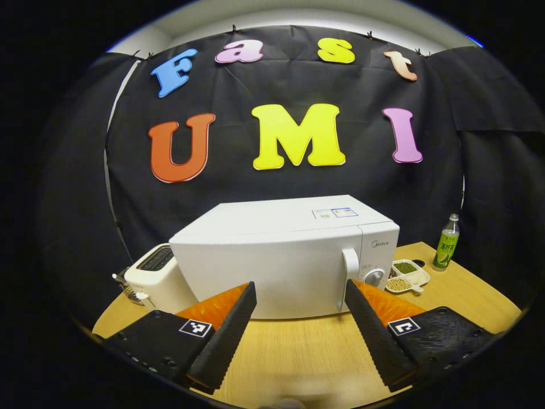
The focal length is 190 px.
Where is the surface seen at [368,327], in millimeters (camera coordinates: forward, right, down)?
(71, 52, 83)

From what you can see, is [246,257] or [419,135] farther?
[419,135]

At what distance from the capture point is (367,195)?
0.63m

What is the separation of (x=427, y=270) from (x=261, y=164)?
68.5 cm

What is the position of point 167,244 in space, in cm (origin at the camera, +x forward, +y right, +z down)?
(44.0, -30.2, 12.3)

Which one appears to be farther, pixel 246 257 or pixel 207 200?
pixel 207 200

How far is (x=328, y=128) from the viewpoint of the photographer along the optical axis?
600mm

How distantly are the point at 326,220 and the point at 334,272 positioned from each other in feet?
0.34

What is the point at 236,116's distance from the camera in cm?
59.9

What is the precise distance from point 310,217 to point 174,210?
55.6 cm

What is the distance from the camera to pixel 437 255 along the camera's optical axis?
1.127ft

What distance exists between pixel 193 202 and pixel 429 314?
70.4 centimetres

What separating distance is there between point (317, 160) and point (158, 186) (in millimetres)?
630

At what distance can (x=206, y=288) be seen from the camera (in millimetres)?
297

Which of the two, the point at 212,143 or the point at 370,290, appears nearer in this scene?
the point at 370,290

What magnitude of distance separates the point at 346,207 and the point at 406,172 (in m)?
0.49

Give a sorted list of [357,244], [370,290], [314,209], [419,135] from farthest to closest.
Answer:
[419,135] > [314,209] > [357,244] > [370,290]

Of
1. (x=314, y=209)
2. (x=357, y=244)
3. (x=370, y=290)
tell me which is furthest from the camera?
(x=314, y=209)

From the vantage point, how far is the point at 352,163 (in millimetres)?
618

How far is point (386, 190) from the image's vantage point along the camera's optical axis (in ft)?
2.04

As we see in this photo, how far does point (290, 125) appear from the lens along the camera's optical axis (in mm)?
604

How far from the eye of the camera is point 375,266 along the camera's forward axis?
26.0 centimetres

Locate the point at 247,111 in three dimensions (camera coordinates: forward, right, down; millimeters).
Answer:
(597, -109, -392)
